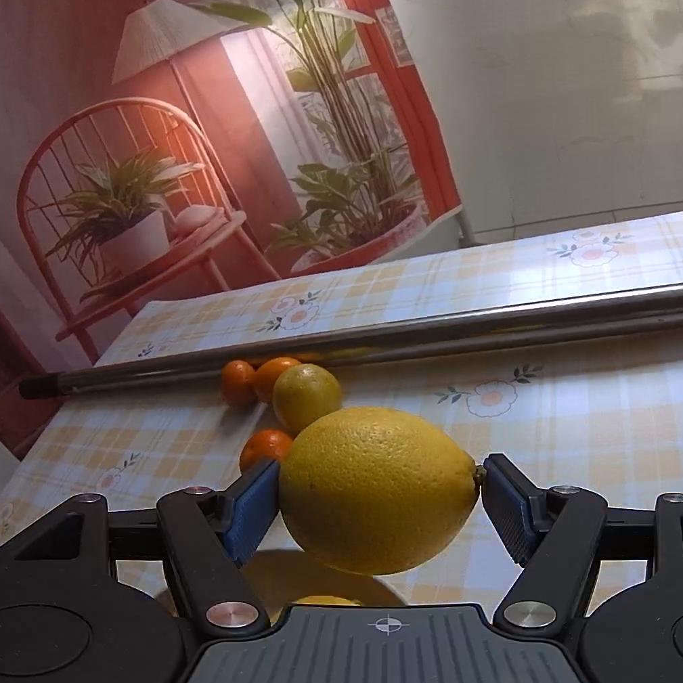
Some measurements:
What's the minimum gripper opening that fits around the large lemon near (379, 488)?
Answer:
5.0 cm
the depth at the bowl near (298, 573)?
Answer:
23.0 cm
